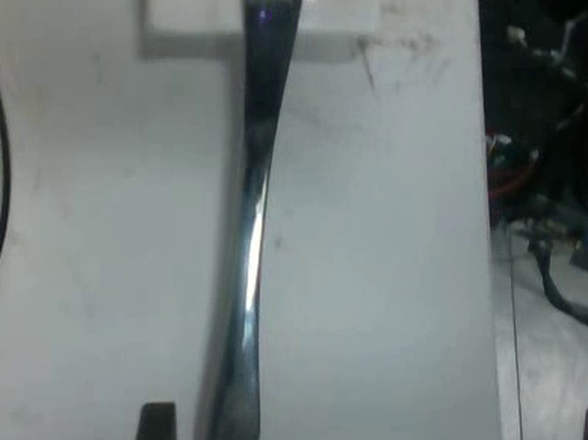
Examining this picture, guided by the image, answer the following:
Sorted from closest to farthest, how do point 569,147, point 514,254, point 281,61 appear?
point 281,61 → point 569,147 → point 514,254

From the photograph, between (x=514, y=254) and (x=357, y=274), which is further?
(x=514, y=254)

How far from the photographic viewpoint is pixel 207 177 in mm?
299

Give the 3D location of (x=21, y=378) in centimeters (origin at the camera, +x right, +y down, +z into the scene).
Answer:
(-9.1, 5.3, 29.8)

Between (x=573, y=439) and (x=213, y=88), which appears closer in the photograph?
(x=213, y=88)

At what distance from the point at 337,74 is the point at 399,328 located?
88mm

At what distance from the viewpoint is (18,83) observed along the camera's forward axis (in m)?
0.289

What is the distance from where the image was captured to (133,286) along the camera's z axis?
0.299 m

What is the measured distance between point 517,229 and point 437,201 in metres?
0.423

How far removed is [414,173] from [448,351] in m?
0.062

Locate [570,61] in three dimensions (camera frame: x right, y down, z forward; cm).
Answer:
(18.5, -10.6, 64.2)

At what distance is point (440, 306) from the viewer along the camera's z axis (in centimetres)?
31.4

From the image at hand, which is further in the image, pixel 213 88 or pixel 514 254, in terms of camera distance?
pixel 514 254

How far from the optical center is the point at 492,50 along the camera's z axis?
0.636m

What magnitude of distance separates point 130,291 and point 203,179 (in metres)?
0.044

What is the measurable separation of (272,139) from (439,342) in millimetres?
91

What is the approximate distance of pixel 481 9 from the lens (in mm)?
619

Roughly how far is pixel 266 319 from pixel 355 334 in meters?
0.031

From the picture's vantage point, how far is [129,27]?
0.956 ft

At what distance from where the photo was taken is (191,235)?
300 mm

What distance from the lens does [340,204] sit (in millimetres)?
306

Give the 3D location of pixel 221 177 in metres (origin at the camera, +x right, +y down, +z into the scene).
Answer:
(-0.024, -0.014, 0.299)

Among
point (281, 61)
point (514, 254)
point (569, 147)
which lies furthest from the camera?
point (514, 254)
